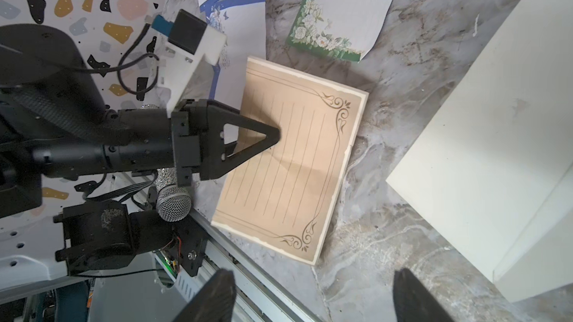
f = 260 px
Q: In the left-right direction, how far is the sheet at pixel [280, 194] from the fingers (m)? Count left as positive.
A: 0.041
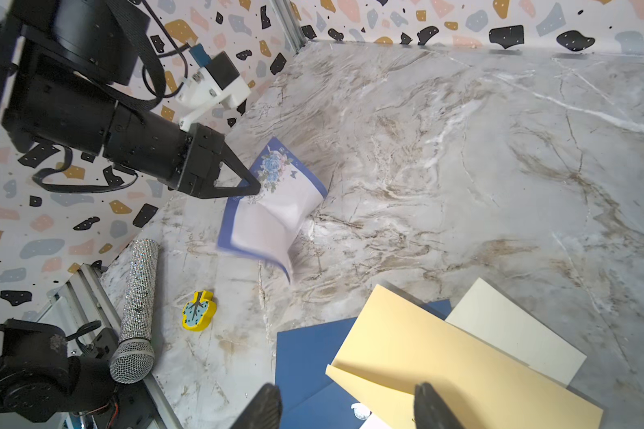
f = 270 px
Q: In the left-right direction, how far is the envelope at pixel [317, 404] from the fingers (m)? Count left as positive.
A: 0.036
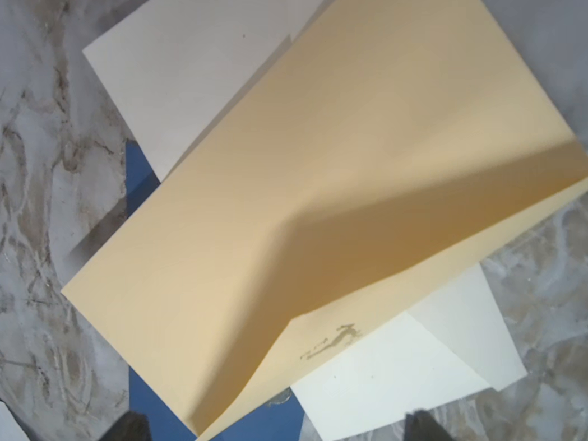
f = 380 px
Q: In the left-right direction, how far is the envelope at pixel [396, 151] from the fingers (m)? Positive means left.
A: -0.045
